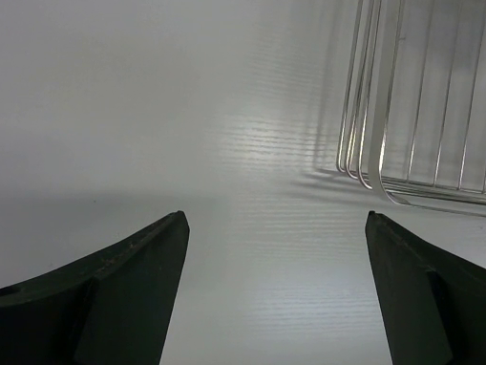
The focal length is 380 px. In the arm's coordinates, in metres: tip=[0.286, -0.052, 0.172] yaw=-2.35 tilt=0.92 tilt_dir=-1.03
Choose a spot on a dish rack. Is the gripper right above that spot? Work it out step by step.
Dish rack: pixel (465, 118)
Spot straight below the gripper: (220, 199)
Gap right in the image ≈ 0.246 m
Gap up in the image ≈ 0.076 m
Image right, in the arm's axes = (cos(yaw), sin(yaw)) = (cos(-2.35), sin(-2.35)) = (-0.703, -0.711)
Image up, in the arm's axes = (-sin(yaw), cos(yaw)) = (0.711, -0.703)
Move = gap right × image right + gap up × image up = 0.246 × (-0.703, -0.711) + 0.076 × (0.711, -0.703) = (-0.119, -0.228) m
Target = tip + move = (0.286, -0.052) + (-0.119, -0.228) = (0.167, -0.280) m
Length of the move = √((-0.119)² + (-0.228)²) = 0.257 m
Lined up (within 0.02 m)? 0.257 ≥ 0.02, so no
